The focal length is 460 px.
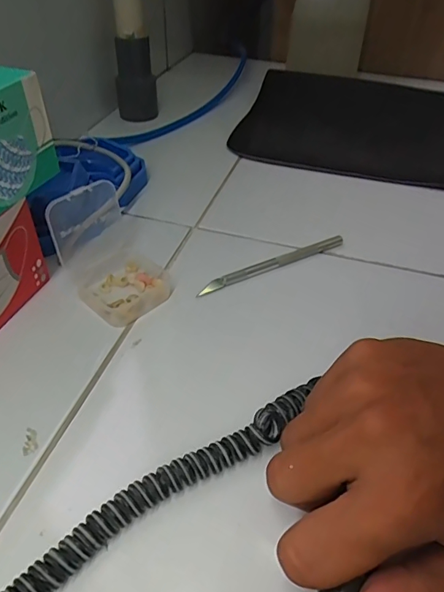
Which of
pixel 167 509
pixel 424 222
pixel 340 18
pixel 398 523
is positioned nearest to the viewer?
pixel 398 523

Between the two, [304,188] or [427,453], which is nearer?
[427,453]

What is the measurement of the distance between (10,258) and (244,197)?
0.323 m

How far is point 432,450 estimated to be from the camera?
0.569 feet

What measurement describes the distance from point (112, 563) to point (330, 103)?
1.951 ft

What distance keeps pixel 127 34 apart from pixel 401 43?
39.0cm

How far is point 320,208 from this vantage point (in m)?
0.540

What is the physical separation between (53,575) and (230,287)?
21.4 centimetres

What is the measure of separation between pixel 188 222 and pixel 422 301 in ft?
0.913

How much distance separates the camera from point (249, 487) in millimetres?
235

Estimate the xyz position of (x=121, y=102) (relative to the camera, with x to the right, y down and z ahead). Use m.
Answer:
(-0.122, -0.235, 0.553)

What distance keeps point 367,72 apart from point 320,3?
0.727ft

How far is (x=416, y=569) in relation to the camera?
172 millimetres

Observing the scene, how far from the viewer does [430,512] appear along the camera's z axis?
0.164m

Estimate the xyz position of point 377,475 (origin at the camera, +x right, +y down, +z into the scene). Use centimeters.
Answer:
(5.9, 6.8, 17.3)

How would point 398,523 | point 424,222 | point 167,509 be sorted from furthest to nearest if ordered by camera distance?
1. point 424,222
2. point 167,509
3. point 398,523

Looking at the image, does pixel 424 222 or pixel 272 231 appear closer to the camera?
pixel 424 222

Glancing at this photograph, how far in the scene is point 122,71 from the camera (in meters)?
0.530

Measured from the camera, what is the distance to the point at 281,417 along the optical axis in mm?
248

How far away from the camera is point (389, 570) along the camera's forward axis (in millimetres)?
173

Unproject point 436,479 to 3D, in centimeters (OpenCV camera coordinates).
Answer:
(7.9, 6.8, 16.8)

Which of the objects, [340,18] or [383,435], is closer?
[383,435]

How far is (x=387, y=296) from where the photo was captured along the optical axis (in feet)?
1.185
